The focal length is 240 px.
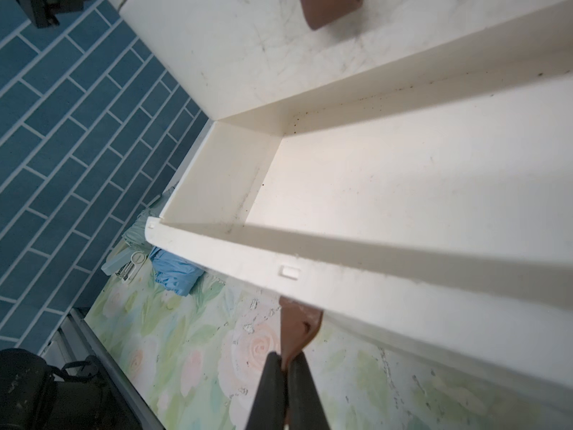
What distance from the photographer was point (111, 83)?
556 mm

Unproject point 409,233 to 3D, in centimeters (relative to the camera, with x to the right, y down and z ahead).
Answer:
(6.3, 0.9, 12.6)

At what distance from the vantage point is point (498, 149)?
11.3 cm

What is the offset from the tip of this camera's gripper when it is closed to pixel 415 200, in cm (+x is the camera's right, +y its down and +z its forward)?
(6.9, -6.0, 3.4)

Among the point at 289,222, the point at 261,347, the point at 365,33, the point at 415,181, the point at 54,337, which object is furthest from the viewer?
the point at 54,337

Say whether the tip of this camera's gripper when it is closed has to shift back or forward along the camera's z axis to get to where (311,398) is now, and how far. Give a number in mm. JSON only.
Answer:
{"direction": "back", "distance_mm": 26}

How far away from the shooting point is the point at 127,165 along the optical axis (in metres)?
0.592

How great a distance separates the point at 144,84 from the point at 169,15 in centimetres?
60.2

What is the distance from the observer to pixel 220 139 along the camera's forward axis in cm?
18.8

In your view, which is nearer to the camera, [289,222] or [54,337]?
[289,222]

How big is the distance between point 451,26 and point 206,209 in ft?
0.542

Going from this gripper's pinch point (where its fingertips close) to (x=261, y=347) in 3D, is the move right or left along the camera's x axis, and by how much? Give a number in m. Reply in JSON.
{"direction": "left", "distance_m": 0.023}

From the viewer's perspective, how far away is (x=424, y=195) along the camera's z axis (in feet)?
0.411

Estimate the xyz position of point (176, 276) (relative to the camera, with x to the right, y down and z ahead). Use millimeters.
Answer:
(-149, 78, 318)

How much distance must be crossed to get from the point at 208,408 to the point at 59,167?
54.6cm

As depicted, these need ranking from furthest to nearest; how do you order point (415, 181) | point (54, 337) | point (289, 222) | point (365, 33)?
1. point (54, 337)
2. point (289, 222)
3. point (415, 181)
4. point (365, 33)

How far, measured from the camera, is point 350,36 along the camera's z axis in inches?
4.22

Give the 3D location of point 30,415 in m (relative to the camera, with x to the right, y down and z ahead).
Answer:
(-0.267, 0.194, 0.237)

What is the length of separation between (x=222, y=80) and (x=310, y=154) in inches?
3.20

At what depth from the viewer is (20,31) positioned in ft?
1.457

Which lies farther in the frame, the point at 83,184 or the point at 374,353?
the point at 83,184

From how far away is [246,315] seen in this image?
274 millimetres

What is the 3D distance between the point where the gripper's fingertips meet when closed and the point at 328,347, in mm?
135

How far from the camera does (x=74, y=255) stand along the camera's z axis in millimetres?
521

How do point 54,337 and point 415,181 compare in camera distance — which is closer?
point 415,181

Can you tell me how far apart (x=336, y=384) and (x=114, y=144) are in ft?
2.134

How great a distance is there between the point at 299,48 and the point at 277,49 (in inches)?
0.48
